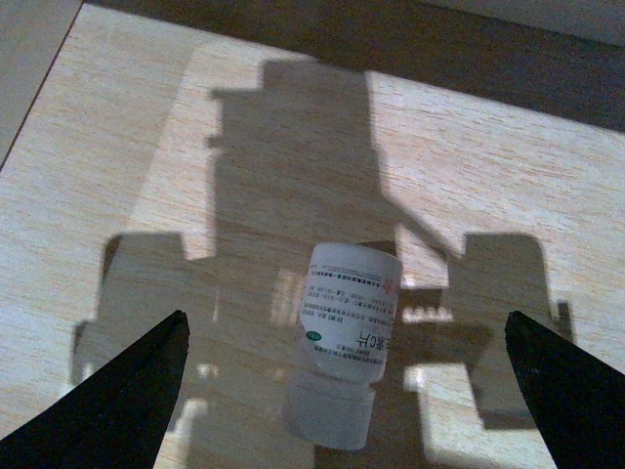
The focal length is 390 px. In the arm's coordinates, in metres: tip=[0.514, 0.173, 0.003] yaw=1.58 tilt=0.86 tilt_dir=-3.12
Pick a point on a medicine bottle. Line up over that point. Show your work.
Medicine bottle: at (347, 333)
Spot straight below the gripper: (340, 330)
Error right in the image ≈ 0.002 m
Error up in the image ≈ -0.001 m
Image right, in the arm's axes = (cos(yaw), sin(yaw)) = (cos(1.58), sin(1.58)) = (-0.009, 1.000)
Image up, in the arm's axes = (-sin(yaw), cos(yaw)) = (-1.000, -0.009)
Move = error right · image right + error up · image up = 0.002 · (-0.009, 1.000) + (-0.001) · (-1.000, -0.009) = (0.001, 0.002) m
Goal = tip + move = (0.514, 0.173) + (0.001, 0.002) = (0.515, 0.175) m
Distance to move = √(0.001² + 0.002²) = 0.002 m
Already lined up (within 0.02 m)? 0.002 < 0.02, so yes
